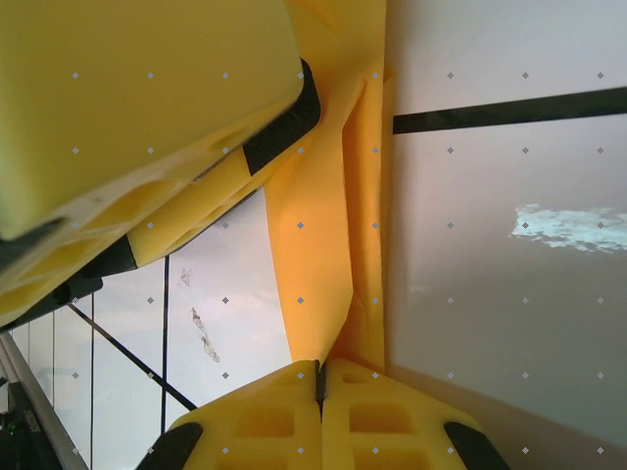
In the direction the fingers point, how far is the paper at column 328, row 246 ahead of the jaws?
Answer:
13mm
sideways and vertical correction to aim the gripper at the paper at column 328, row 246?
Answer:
right: 2mm / up: 30mm
